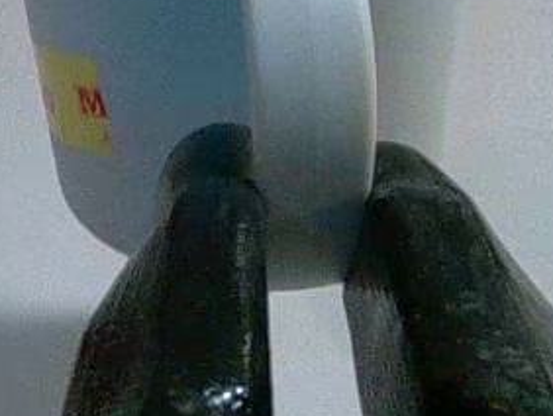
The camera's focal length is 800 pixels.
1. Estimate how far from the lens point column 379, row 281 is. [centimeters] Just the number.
7.7
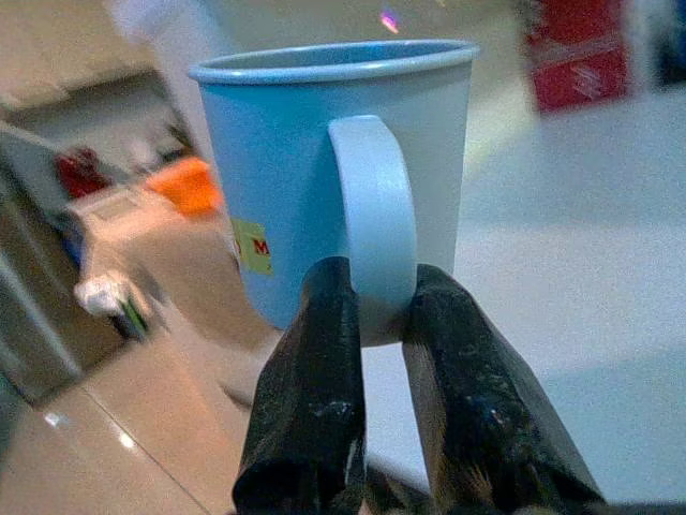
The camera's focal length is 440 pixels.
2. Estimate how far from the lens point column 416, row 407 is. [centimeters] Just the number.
7.5
